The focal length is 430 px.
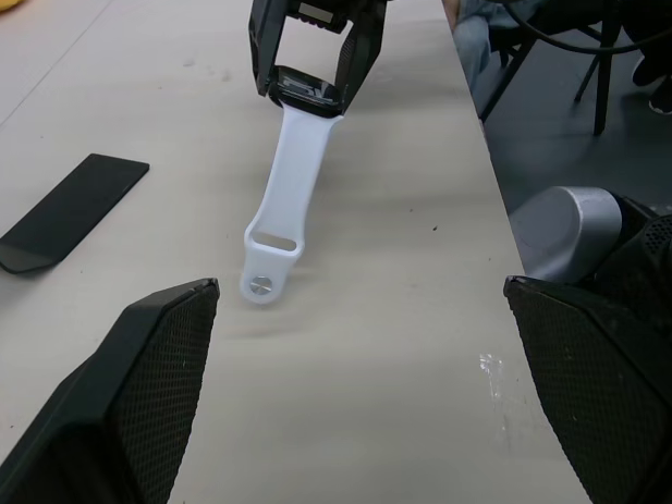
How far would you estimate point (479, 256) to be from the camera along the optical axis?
24.5 cm

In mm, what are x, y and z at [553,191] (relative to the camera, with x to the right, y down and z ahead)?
(199, -56, 396)

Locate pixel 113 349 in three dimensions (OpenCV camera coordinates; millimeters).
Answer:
(-34, 15, 64)

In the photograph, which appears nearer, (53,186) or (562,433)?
(562,433)

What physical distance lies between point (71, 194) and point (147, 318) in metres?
0.279

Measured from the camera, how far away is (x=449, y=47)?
16.10 inches

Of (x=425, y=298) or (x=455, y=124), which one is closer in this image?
(x=425, y=298)

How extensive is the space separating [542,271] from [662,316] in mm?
147

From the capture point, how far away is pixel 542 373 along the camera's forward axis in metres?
0.089

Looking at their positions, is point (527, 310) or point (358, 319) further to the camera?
point (358, 319)

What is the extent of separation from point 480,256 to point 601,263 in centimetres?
16.8

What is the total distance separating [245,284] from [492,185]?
175 mm

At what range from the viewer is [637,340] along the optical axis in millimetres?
67

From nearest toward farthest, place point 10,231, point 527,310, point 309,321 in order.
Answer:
1. point 527,310
2. point 309,321
3. point 10,231

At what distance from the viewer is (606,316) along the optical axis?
2.88 inches

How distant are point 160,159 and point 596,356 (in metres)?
0.320

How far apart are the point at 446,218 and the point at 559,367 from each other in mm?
189

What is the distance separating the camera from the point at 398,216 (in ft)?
0.869

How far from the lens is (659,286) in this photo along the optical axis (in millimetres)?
267

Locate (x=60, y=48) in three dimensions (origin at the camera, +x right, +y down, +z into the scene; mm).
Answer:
(-306, -226, 469)

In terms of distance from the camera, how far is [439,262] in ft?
0.792

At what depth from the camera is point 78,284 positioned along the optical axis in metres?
0.247

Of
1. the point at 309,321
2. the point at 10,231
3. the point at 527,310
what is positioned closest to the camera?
the point at 527,310
